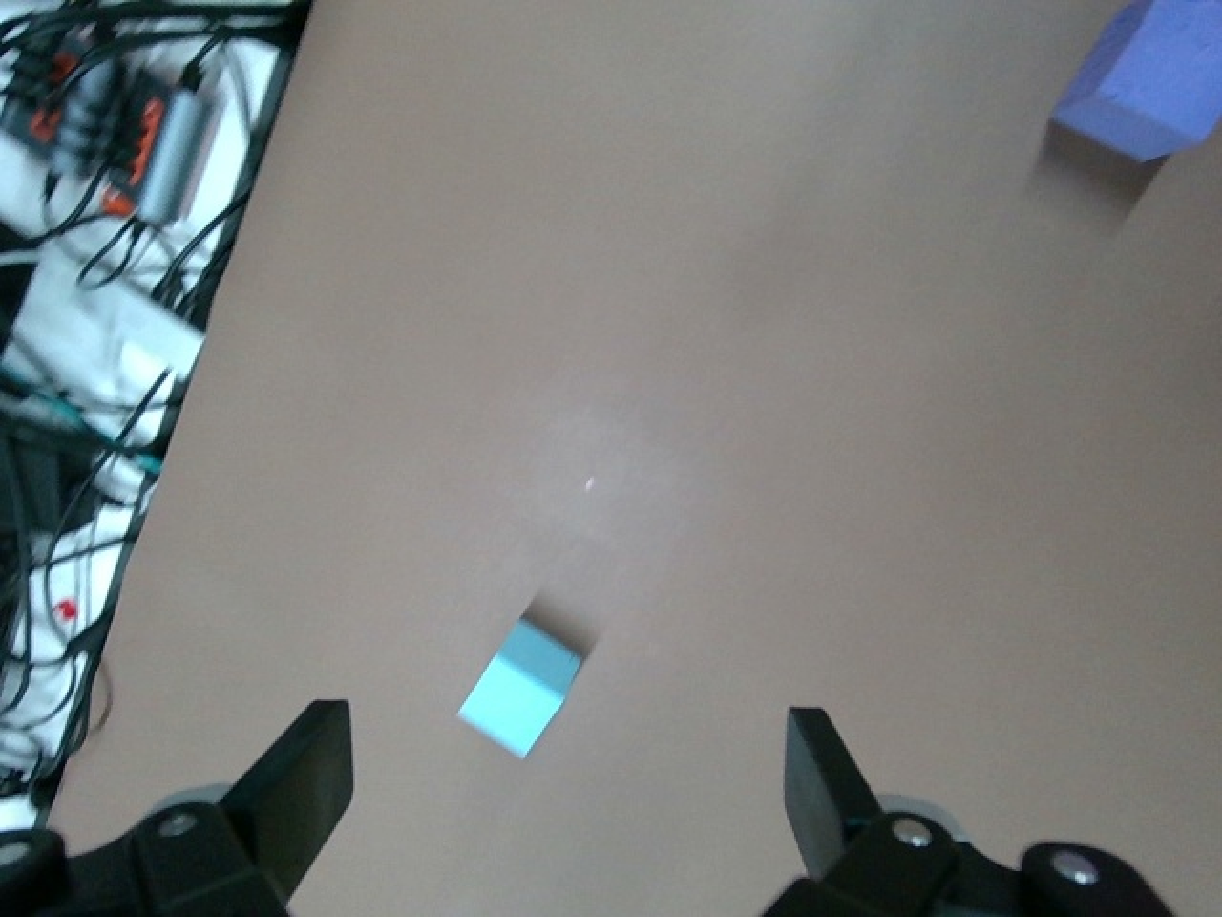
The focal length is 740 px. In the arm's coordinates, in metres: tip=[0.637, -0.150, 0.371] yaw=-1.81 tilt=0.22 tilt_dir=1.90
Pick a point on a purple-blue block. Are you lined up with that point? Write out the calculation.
Purple-blue block: at (1142, 94)
Where the gripper would land: (698, 446)
Gap right in the picture ≈ 0.236 m
Gap up in the picture ≈ 0.202 m
Picture right, in the arm's axes = (cos(yaw), sin(yaw)) = (cos(-1.81), sin(-1.81)) = (-0.237, -0.972)
Picture up, in the arm's axes = (-sin(yaw), cos(yaw)) = (0.972, -0.237)
Move = gap right * picture right + gap up * picture up = 0.236 * (-0.237, -0.972) + 0.202 * (0.972, -0.237) = (0.140, -0.277) m
Target = tip + move = (0.637, -0.150) + (0.140, -0.277) = (0.777, -0.427) m
Distance to move = sqrt(0.140^2 + (-0.277)^2) = 0.310 m
Lined up (within 0.02 m)? 0.310 >= 0.02, so no
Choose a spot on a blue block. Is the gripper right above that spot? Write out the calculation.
Blue block: at (524, 686)
Where the gripper would land: (698, 446)
Gap right in the picture ≈ -0.118 m
Gap up in the picture ≈ -0.165 m
Picture right, in the arm's axes = (cos(yaw), sin(yaw)) = (cos(-1.81), sin(-1.81)) = (-0.237, -0.972)
Picture up, in the arm's axes = (-sin(yaw), cos(yaw)) = (0.972, -0.237)
Move = gap right * picture right + gap up * picture up = -0.118 * (-0.237, -0.972) + (-0.165) * (0.972, -0.237) = (-0.132, 0.154) m
Target = tip + move = (0.637, -0.150) + (-0.132, 0.154) = (0.505, 0.004) m
Distance to move = sqrt((-0.132)^2 + 0.154^2) = 0.203 m
Lined up (within 0.02 m)? 0.203 >= 0.02, so no
